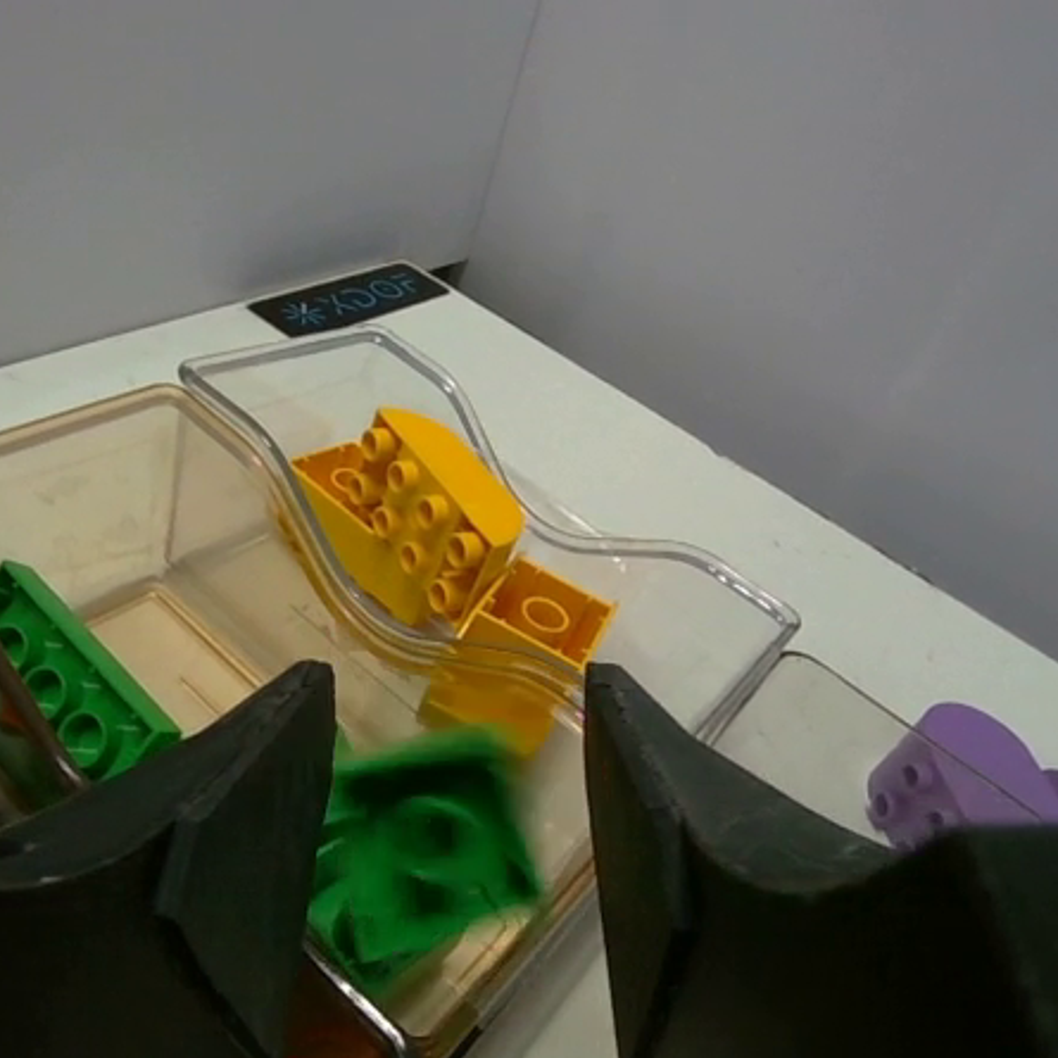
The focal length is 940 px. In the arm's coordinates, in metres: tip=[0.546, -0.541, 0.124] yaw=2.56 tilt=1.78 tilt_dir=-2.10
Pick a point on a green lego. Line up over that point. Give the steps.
Green lego: at (108, 723)
Going straight down, the gripper lands at: (368, 921)
Offset right in the image ≈ -0.063 m
Offset up in the image ≈ 0.035 m
Image right, in the arm's axes = (cos(yaw), sin(yaw)) = (cos(2.56), sin(2.56)) = (-0.836, 0.549)
Image up, in the arm's axes = (-sin(yaw), cos(yaw)) = (-0.549, -0.836)
Move = offset right × image right + offset up × image up = -0.063 × (-0.836, 0.549) + 0.035 × (-0.549, -0.836) = (0.033, -0.064) m
New position = tip + move = (0.546, -0.541) + (0.033, -0.064) = (0.579, -0.605) m
Length of the move = √(0.033² + (-0.064)²) = 0.072 m
Lined up before the move (within 0.02 m)? 0.072 ≥ 0.02, so no
